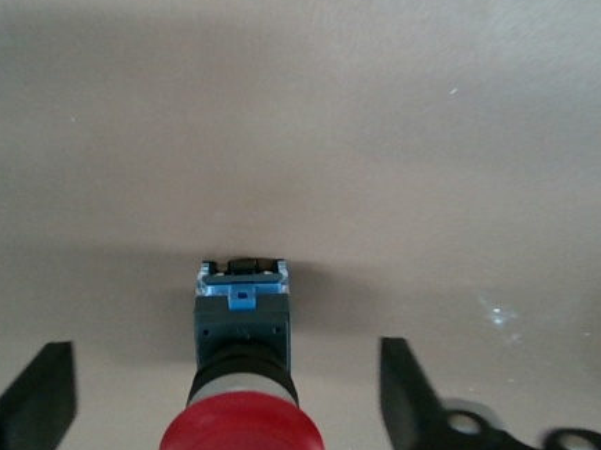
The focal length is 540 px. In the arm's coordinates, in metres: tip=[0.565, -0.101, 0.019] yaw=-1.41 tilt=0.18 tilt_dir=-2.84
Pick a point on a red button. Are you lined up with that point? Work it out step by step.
Red button: pixel (236, 435)
Going straight down, the gripper lands at: (229, 354)
Gap right in the picture: about 0.003 m
Gap up in the picture: about 0.005 m (measured parallel to the ground, though from here the point appears below the landing spot)
Picture right, in the arm's axes = (cos(yaw), sin(yaw)) = (cos(-1.41), sin(-1.41)) = (0.160, -0.987)
Picture up, in the arm's axes = (-sin(yaw), cos(yaw)) = (0.987, 0.160)
Move = gap right * picture right + gap up * picture up = 0.003 * (0.160, -0.987) + 0.005 * (0.987, 0.160) = (0.005, -0.002) m
New position = tip + move = (0.565, -0.101) + (0.005, -0.002) = (0.570, -0.103) m
Distance to move = sqrt(0.005^2 + (-0.002)^2) = 0.005 m
Lined up (within 0.02 m)? 0.005 < 0.02, so yes
